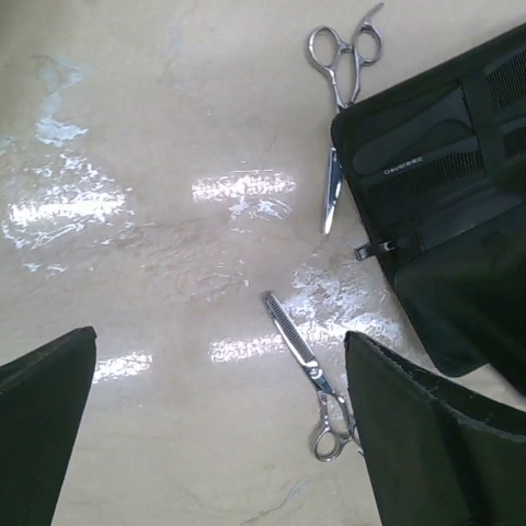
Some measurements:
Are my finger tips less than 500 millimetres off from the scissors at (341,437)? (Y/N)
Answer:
Y
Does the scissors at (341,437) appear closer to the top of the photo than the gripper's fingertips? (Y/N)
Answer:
N
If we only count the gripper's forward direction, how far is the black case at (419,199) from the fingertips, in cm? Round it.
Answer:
17 centimetres
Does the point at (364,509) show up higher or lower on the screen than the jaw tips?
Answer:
lower
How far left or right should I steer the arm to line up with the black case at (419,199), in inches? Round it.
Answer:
6 inches to the right
